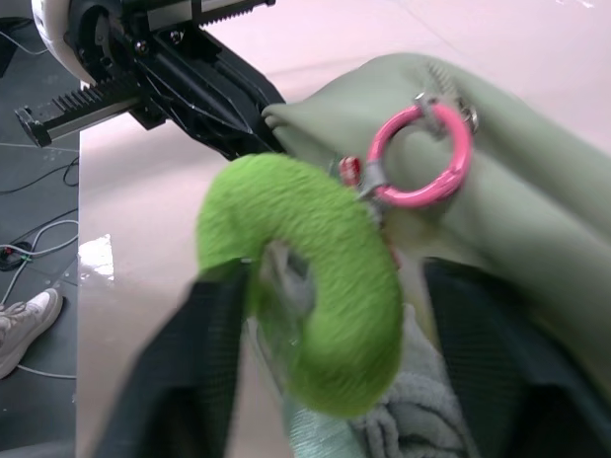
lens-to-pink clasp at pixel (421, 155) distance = 9 centimetres
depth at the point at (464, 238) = 9 centimetres
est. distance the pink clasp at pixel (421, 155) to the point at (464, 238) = 2 centimetres
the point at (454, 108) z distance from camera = 10 centimetres
